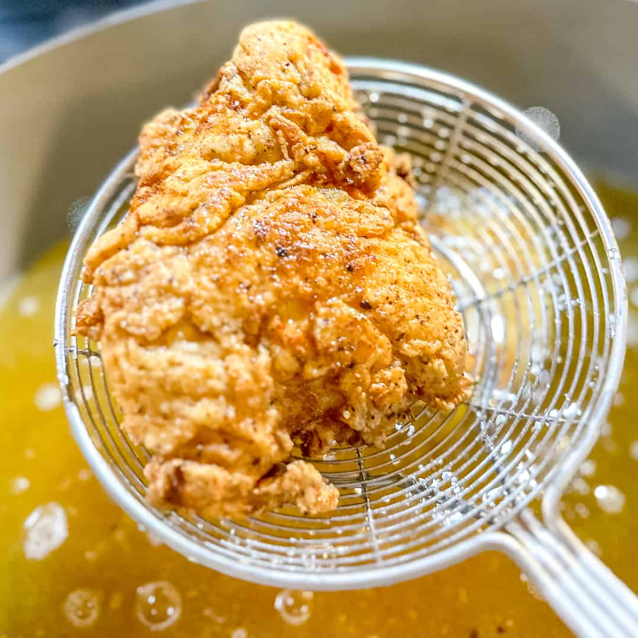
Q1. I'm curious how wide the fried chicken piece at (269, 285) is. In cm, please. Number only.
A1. 9.6

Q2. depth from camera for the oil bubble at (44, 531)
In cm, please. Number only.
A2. 31.3

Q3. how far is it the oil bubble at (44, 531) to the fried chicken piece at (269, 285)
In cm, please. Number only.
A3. 11.6

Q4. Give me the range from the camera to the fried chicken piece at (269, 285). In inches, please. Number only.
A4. 10.3

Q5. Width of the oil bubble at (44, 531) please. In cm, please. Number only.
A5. 1.3

